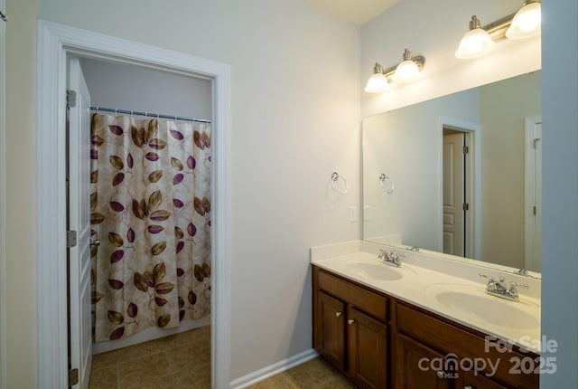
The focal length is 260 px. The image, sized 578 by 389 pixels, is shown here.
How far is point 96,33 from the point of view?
4.31 ft

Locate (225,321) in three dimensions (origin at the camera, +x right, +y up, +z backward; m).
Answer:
(-0.41, -0.81, -1.66)

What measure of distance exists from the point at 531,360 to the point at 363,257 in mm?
1213

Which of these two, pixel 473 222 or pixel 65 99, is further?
pixel 473 222

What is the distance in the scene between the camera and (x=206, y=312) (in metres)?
2.65

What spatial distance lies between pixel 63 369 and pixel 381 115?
2508mm

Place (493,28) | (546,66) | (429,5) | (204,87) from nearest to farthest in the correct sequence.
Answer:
(546,66) < (493,28) < (429,5) < (204,87)

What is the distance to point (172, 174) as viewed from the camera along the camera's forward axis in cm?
246

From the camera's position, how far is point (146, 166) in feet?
7.66

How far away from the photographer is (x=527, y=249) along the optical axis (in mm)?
1369

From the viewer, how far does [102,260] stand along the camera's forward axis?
2.21m

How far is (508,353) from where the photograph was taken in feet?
3.24

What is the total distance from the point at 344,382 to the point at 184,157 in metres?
2.27

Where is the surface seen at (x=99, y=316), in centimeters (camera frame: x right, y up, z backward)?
(-157, -101, -216)

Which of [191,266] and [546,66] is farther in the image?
[191,266]

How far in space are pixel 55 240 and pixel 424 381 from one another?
6.25ft

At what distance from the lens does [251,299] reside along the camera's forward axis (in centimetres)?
178

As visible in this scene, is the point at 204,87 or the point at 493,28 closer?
the point at 493,28

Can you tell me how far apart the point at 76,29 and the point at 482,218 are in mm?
2431

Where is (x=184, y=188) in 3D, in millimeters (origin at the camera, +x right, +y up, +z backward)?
(-1013, 57, -2527)

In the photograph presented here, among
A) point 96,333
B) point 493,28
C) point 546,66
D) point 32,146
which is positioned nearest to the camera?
point 546,66

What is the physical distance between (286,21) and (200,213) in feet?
6.04

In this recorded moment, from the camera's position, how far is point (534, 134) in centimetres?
134
